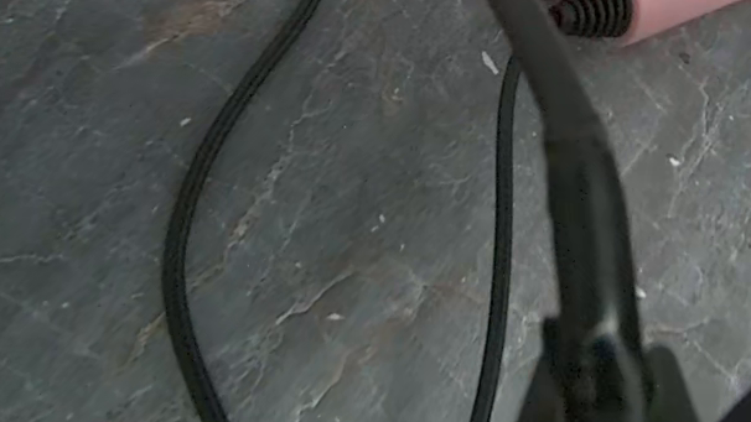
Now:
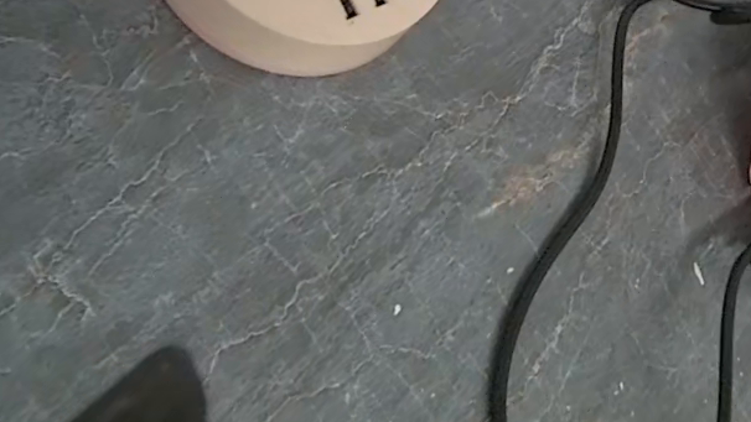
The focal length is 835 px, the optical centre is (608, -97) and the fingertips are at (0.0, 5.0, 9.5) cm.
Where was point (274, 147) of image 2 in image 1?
out of view
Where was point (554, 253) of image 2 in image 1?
[255, 86]
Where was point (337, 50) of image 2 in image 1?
out of view
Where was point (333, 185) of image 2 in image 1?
out of view
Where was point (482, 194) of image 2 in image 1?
[127, 38]
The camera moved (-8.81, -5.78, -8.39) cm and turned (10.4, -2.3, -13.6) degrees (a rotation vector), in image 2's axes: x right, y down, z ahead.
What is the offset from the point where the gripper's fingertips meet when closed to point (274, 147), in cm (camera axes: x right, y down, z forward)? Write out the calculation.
Same point in image 1: out of view, so can't triangulate
Estimated depth ≈ 27.5 cm
Right of the camera ≈ -11.0 cm
Down from the camera ≈ 7.5 cm
From the fingertips = (right, down, depth) - fingertips = (-11.0, 7.5, 27.5) - (0.0, 5.0, 9.5) = (-11.0, 2.5, 18.0) cm
Is that point where the fingertips would close? no
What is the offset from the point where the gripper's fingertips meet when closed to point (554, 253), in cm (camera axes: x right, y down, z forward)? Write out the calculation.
Same point in image 1: (255, 86)
Lens distortion: small
Without the rotation = (255, 86) rotated by (-10.4, 2.3, 13.6) degrees = (226, 157)
Shift in x = 226 - 554 = -328 px
Pixels from centre = 226 - 608 = -382 px
Depth = (focal length · move right - pixels from centre · move ahead) / shift = (835 · (-8.81) - (-382) · (-8.39)) / (-328) = (-7356.35 - 3204.98) / (-328) = -10561.33 / (-328) = 32.2 cm
Right of the camera ≈ -2.1 cm
Down from the camera ≈ 12.7 cm
From the fingertips = (right, down, depth) - fingertips = (-2.1, 12.7, 32.2) - (0.0, 5.0, 9.5) = (-2.1, 7.7, 22.7) cm
Is that point where the fingertips would close? no
